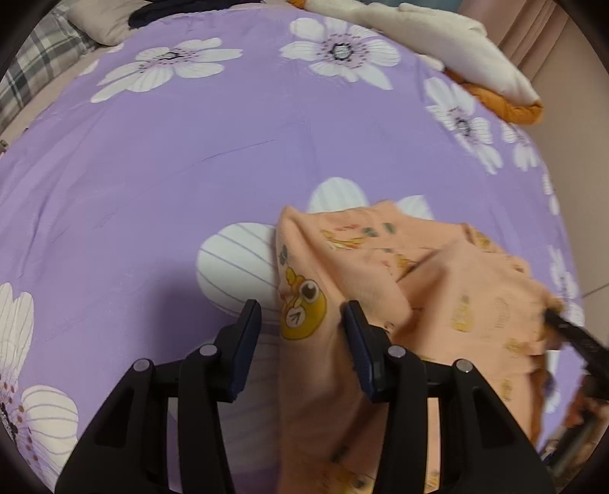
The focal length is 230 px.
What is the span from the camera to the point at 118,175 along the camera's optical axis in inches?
5.20

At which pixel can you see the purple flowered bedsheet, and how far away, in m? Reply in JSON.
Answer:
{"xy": [228, 152], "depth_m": 0.168}

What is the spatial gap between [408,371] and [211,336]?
9.5 centimetres

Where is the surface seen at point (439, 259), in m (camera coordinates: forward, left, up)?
(0.157, -0.102, -0.009)

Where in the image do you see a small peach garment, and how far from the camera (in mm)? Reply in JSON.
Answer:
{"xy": [415, 289], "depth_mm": 142}

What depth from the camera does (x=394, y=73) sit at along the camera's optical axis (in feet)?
1.141

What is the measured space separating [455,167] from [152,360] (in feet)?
1.223

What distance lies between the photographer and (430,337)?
0.350 ft

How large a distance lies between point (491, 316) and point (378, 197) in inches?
6.04

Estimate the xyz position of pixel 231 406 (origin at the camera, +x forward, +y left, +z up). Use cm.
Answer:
(9.4, 3.7, -8.0)

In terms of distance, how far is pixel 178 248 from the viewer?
124mm

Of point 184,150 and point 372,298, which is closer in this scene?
point 372,298

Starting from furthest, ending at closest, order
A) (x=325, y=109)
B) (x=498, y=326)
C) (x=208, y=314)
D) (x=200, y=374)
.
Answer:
(x=325, y=109)
(x=498, y=326)
(x=208, y=314)
(x=200, y=374)

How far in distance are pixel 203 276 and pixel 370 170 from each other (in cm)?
16.5

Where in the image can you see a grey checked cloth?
(34, 72)

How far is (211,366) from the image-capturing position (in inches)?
2.75

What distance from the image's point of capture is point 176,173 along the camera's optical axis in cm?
14.7

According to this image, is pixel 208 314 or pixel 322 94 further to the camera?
pixel 322 94

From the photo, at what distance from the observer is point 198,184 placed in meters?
0.148

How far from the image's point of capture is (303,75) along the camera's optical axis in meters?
0.275
